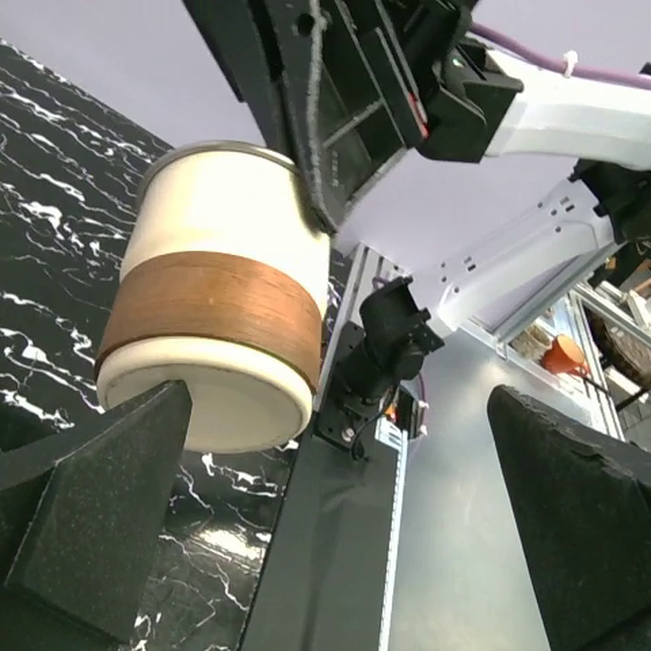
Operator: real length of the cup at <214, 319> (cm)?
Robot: 10.6
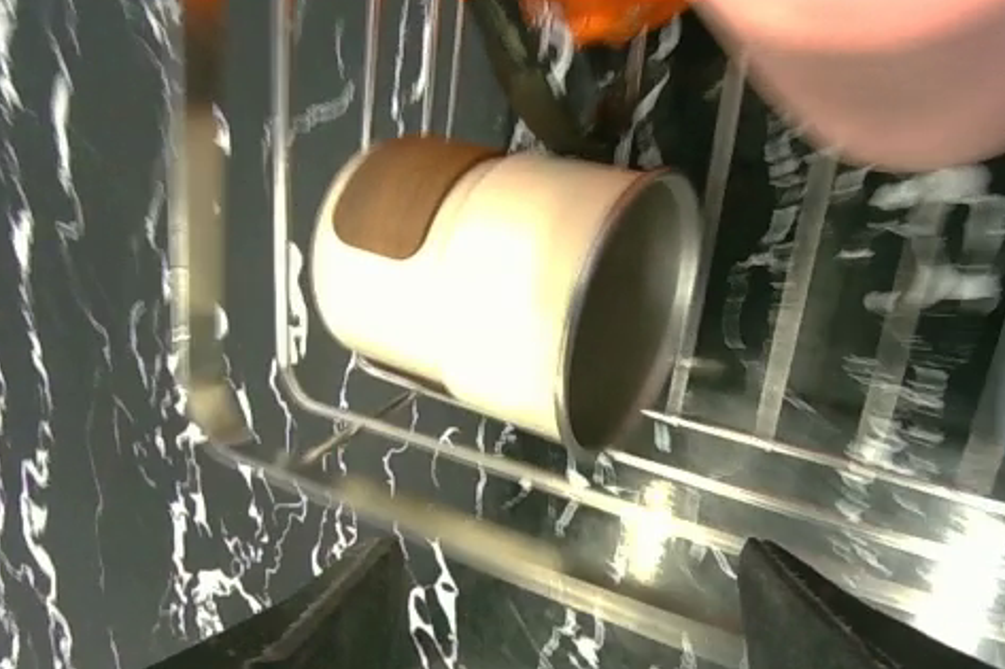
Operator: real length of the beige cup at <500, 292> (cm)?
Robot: 10.7
